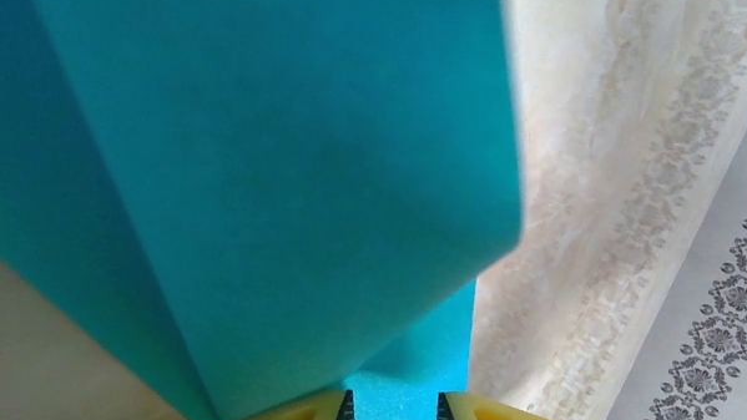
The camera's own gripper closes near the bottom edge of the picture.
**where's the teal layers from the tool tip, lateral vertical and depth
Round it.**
Left 1 cm; up 5 cm; back 1 cm.

